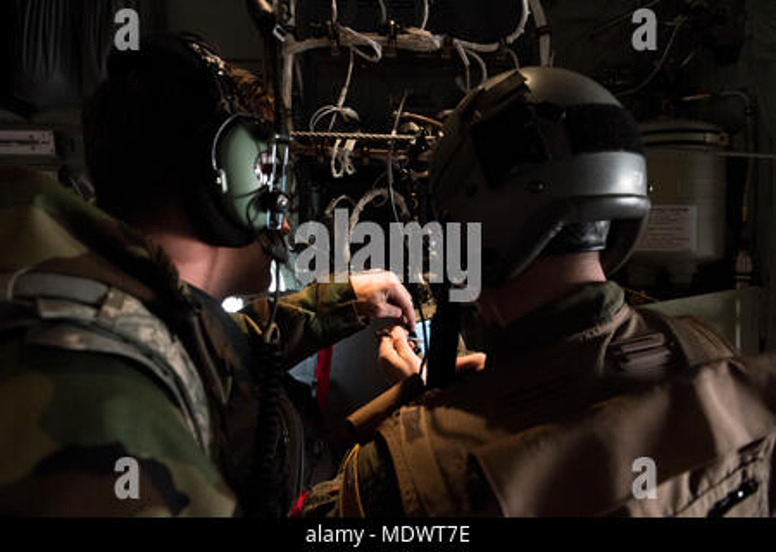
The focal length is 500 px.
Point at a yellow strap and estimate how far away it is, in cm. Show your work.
Location: (350, 487)
Edges: (350, 516), (356, 445)
Size in the image = sqrt((356 - 350)^2 + (516 - 445)^2) = 71 px
Actual size ≈ 7.8 cm
Depth = focal length * actual size / size in the image = 500 * 7.8 / 71 = 54.9 cm
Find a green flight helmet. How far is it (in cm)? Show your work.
Location: (542, 168)
Edges: (433, 154), (645, 183)
Size in the image = sqrt((645 - 433)^2 + (183 - 154)^2) = 214 px
Actual size ≈ 24.7 cm
Depth = focal length * actual size / size in the image = 500 * 24.7 / 214 = 57.7 cm
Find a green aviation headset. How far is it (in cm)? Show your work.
Location: (228, 156)
Edges: (181, 35), (276, 257)
Size in the image = sqrt((276 - 181)^2 + (257 - 35)^2) = 241 px
Actual size ≈ 28.2 cm
Depth = focal length * actual size / size in the image = 500 * 28.2 / 241 = 58.5 cm
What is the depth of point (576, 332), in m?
0.554
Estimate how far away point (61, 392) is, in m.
0.376
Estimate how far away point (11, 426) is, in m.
0.362
